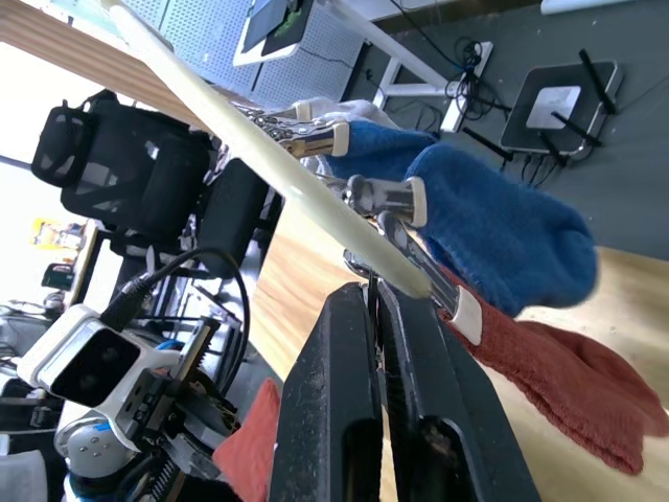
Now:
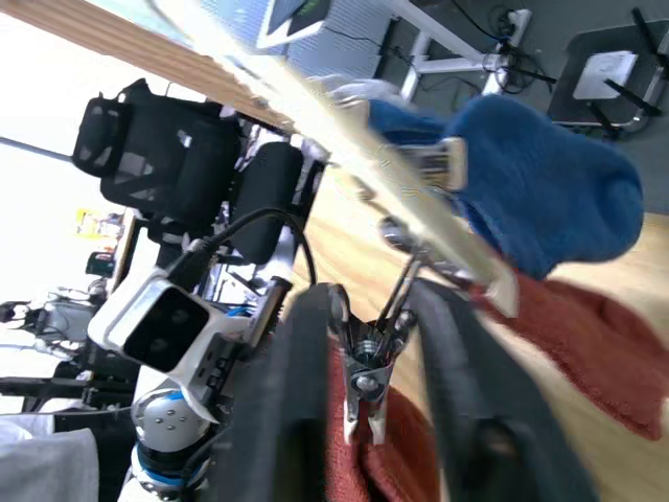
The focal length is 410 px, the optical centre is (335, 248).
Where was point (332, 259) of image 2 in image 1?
[297, 277]
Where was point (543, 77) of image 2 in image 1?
[499, 106]
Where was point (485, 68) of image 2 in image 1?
[447, 94]
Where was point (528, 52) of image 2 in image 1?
[489, 82]
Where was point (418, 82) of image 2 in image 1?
[385, 103]
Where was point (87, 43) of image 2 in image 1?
[55, 60]
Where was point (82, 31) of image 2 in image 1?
[50, 49]
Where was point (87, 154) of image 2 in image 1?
[48, 163]
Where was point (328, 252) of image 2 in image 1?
[292, 270]
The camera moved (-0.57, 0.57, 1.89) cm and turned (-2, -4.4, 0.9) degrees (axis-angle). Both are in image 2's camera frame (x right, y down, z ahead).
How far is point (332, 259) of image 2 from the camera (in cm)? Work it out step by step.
Same point in image 1: (297, 277)
Lens distortion: small
With the camera's turn undone = (297, 277) rotated by (2, 4.4, -0.9) degrees = (329, 263)
Parallax in y = 263 - 259 = 4 px, too small to triangulate
Depth: about 63.6 cm
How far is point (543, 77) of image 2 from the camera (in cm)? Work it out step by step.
Same point in image 1: (499, 106)
Lens distortion: small
With the camera's turn undone = (499, 106) rotated by (2, 4.4, -0.9) degrees = (537, 82)
Parallax in x = 537 - 543 = -6 px, too small to triangulate
Depth: about 103.5 cm
